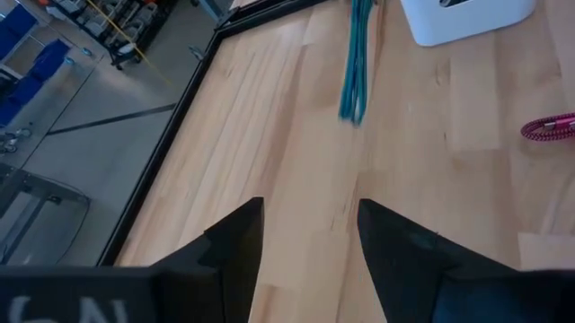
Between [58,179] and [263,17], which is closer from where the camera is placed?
[263,17]

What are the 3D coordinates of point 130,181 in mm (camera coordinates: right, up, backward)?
(-1294, -139, -2358)

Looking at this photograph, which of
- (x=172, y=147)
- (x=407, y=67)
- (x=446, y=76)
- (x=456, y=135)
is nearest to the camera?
(x=456, y=135)

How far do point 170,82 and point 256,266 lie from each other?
328.8 cm

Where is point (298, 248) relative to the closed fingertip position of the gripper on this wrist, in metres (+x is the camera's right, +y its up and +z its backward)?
(0.000, -0.072, -0.208)

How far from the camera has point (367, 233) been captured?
0.313 feet

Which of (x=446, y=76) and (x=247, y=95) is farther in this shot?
(x=247, y=95)

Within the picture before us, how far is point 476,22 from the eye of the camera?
1.097ft

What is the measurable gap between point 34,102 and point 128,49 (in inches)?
73.55

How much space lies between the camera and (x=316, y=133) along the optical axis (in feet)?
1.286

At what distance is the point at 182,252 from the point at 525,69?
0.369 meters

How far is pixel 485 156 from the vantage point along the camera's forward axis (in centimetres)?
27.0

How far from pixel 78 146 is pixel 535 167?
4085mm

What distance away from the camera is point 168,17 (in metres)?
4.221

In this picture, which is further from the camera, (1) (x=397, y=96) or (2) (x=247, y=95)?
(2) (x=247, y=95)

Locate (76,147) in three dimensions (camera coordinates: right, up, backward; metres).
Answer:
(-2.478, 0.200, -3.357)

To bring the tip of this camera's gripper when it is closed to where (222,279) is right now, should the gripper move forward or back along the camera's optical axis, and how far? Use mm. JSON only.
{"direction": "back", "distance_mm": 52}

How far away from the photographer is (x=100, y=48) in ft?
13.483

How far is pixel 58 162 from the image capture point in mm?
3387

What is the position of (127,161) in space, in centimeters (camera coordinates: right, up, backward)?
(-144.8, 3.3, -258.0)

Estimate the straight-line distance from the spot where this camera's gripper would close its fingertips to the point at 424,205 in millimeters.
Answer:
205

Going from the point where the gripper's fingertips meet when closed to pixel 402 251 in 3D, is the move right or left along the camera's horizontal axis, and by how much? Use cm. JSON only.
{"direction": "right", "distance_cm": 1.9}

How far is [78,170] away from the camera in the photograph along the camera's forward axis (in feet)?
9.792

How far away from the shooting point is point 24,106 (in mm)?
4147

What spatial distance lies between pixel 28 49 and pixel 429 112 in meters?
5.715

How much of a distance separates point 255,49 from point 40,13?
525.1 centimetres

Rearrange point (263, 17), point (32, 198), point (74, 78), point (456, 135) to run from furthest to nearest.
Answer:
point (74, 78), point (32, 198), point (263, 17), point (456, 135)
